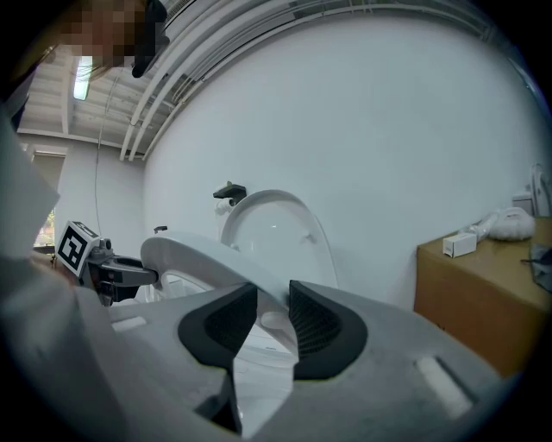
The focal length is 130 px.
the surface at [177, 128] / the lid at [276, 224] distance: 1716 millimeters
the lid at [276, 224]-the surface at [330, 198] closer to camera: The lid at [276, 224]
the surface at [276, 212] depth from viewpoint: 405 millimeters
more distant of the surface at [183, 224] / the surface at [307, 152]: The surface at [183, 224]
